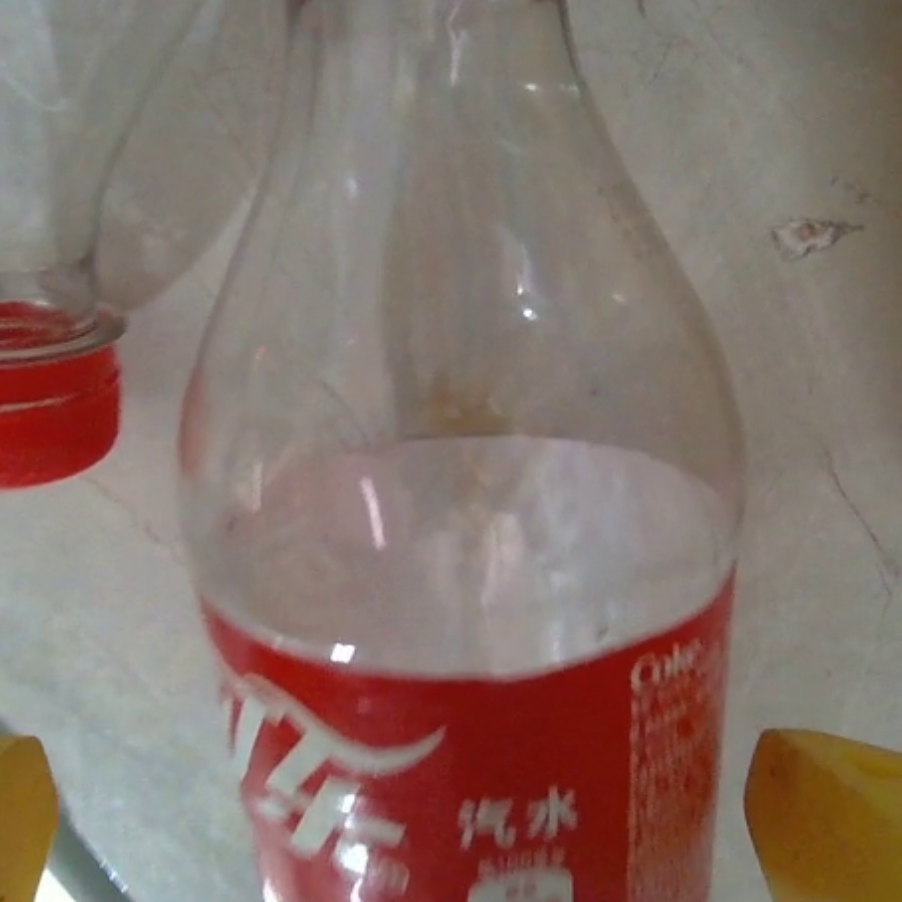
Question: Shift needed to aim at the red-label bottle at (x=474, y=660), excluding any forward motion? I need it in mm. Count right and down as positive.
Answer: (6, -30)

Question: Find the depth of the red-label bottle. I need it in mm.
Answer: 66

